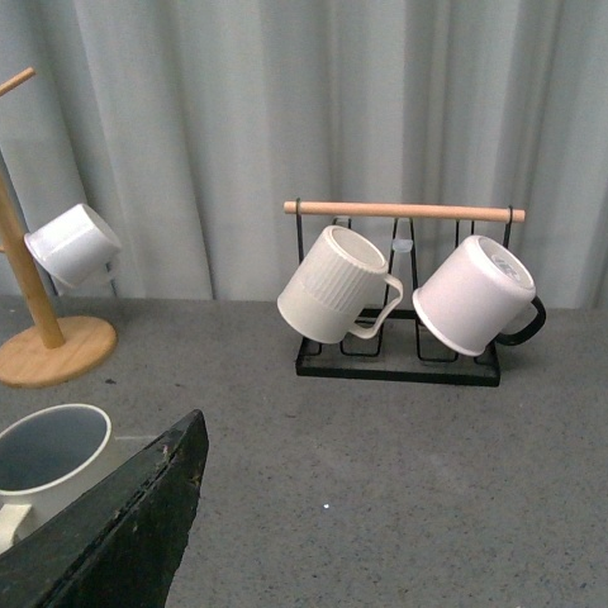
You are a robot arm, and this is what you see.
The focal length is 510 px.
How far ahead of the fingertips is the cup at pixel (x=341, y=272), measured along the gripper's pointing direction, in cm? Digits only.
35
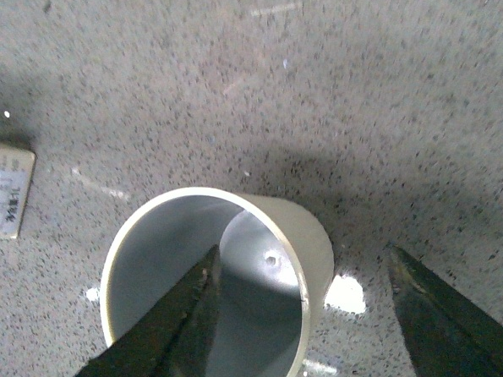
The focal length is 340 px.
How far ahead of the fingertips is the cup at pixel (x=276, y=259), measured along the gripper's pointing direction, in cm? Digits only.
8
